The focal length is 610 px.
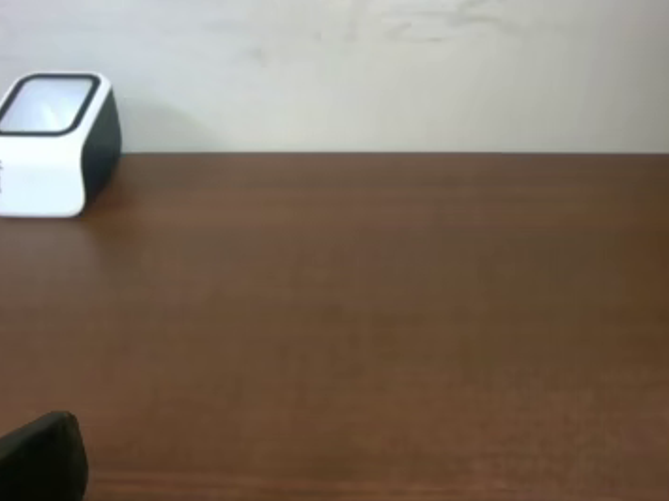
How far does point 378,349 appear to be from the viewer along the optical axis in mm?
370

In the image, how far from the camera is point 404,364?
358 millimetres

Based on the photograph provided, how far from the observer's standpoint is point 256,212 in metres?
0.52

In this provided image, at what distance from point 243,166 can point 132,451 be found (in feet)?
1.14

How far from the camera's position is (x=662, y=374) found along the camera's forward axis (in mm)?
345

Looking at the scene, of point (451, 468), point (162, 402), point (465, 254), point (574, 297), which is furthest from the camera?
point (465, 254)

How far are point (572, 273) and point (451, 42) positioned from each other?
26.4 cm

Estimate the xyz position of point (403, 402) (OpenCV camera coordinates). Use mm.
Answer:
(38, 82, 334)

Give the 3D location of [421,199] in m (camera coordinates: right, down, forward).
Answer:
(0.079, -0.045, 0.538)

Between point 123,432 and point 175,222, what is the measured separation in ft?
0.73

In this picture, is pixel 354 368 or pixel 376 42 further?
pixel 376 42

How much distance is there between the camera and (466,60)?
58.0 cm

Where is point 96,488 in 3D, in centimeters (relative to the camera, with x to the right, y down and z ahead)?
(-10.9, 11.0, 29.4)

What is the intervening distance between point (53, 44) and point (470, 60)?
0.40m

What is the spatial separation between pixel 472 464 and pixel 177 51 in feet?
1.53

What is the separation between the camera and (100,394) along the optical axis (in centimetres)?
34.6

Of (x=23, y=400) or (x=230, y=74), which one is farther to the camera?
(x=230, y=74)

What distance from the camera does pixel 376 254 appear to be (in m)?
0.46

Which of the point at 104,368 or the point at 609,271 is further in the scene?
the point at 609,271

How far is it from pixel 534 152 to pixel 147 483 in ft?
1.62

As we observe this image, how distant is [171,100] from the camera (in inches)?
24.12

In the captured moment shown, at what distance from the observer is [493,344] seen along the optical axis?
0.37 m

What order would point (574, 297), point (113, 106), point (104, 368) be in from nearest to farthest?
point (104, 368) → point (574, 297) → point (113, 106)
